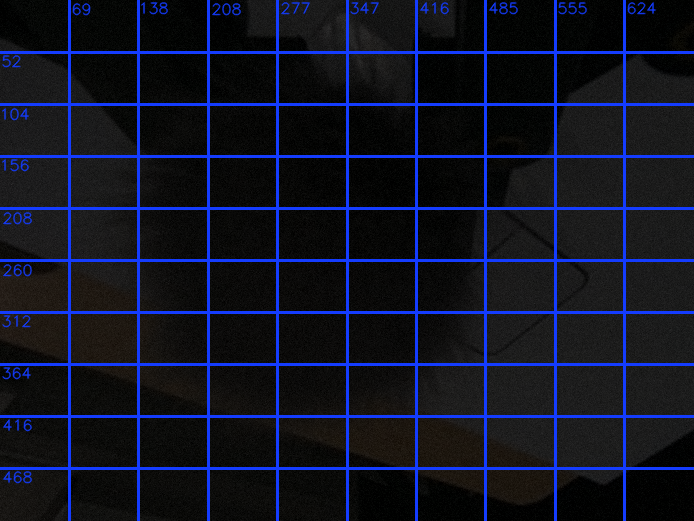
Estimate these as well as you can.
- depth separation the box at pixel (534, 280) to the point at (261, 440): 144 cm
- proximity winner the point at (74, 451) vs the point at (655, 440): the point at (655, 440)
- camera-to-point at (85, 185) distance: 31 cm
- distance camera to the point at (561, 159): 31 cm
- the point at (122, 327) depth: 41 cm
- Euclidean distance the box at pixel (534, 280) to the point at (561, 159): 9 cm
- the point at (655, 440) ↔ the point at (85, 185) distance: 51 cm
